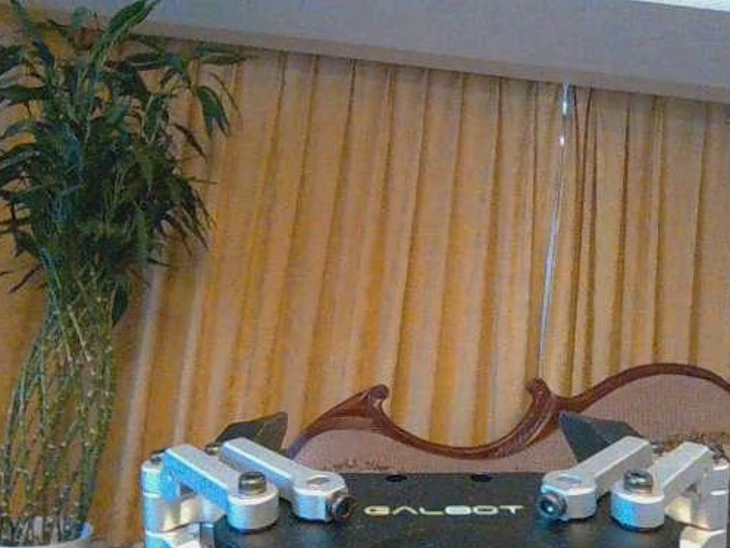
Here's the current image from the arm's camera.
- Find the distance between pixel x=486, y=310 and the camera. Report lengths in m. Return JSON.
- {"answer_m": 2.56}
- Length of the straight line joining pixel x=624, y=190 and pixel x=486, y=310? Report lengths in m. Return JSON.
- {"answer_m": 0.87}
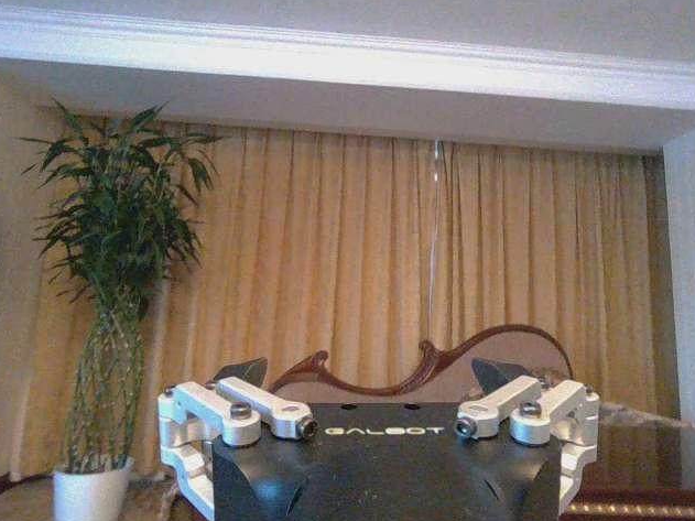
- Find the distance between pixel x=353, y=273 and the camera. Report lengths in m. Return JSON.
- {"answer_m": 2.87}
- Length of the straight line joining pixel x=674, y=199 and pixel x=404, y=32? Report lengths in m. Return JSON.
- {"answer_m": 1.92}
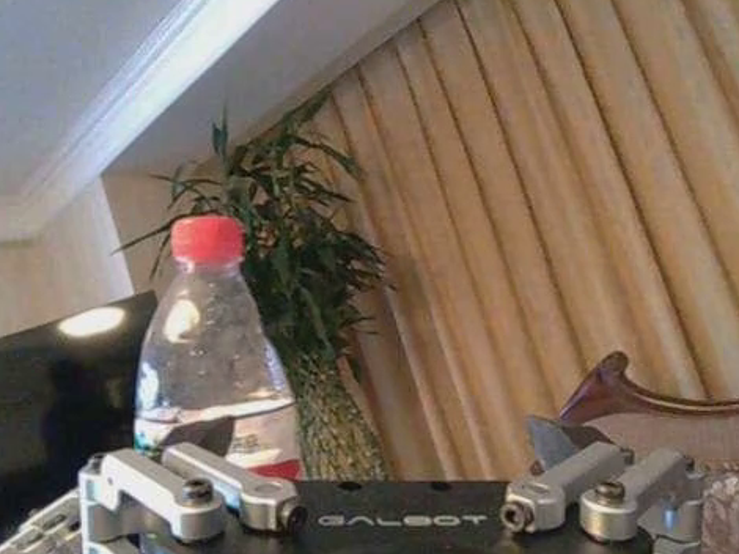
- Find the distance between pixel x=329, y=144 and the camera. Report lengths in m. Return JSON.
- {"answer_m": 2.91}
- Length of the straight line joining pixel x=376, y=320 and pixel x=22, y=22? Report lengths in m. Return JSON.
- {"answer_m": 1.80}
